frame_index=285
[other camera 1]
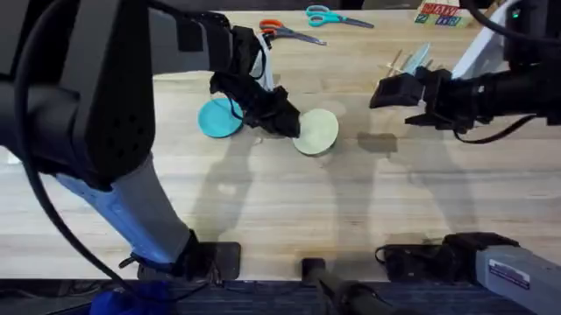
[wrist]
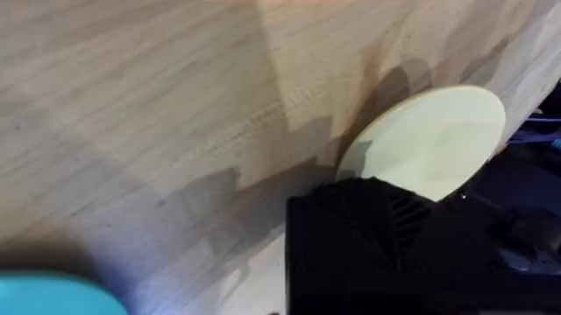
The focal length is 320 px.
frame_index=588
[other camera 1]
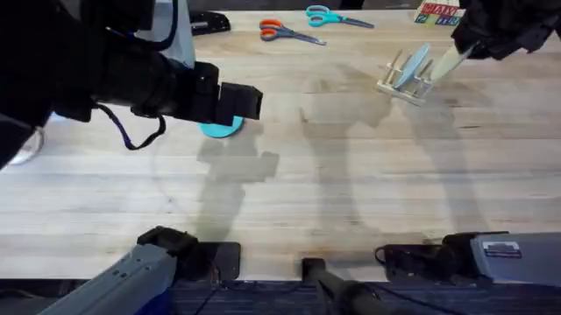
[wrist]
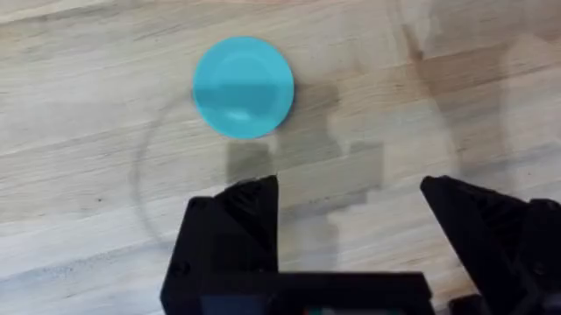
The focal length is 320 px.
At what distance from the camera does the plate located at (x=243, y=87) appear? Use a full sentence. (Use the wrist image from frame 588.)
The plate located at (x=243, y=87) lies at roughly 14.6 inches from the camera.
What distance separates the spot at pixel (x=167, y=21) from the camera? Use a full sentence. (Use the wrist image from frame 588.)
As far as I can tell, the spot at pixel (x=167, y=21) is 14.2 inches from the camera.
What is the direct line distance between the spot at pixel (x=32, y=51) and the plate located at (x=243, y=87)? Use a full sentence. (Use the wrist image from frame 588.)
The distance from the spot at pixel (x=32, y=51) to the plate located at (x=243, y=87) is 9.2 inches.
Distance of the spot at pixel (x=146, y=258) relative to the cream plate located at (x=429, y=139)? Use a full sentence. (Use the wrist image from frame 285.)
The spot at pixel (x=146, y=258) lies at a distance from the cream plate located at (x=429, y=139) of about 6.5 inches.
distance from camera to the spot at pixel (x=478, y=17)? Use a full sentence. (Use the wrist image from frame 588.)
The distance between the lens and the spot at pixel (x=478, y=17) is 15.2 inches.
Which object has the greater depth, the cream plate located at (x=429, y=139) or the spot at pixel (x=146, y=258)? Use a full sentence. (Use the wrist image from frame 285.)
From the camera's viewpoint, the farther of the cream plate located at (x=429, y=139) and the spot at pixel (x=146, y=258) is the cream plate located at (x=429, y=139).
